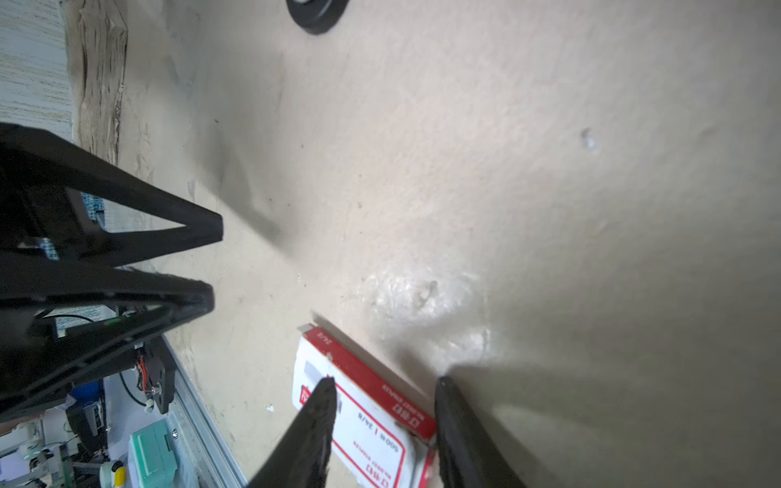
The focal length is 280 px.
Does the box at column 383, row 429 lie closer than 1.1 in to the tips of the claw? yes
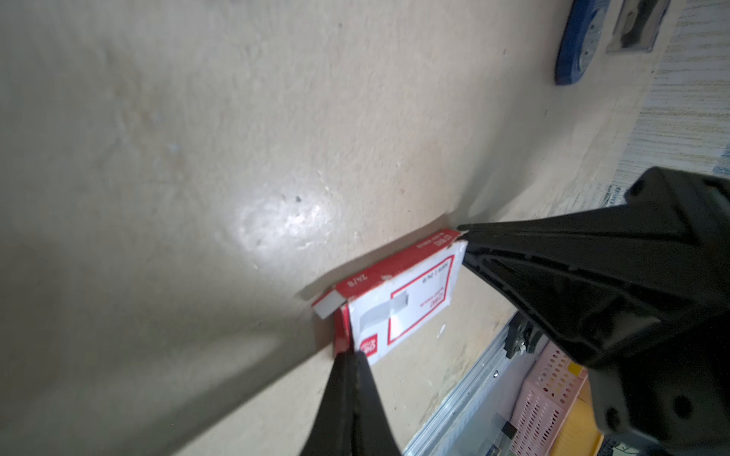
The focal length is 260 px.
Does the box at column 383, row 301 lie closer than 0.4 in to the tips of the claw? no
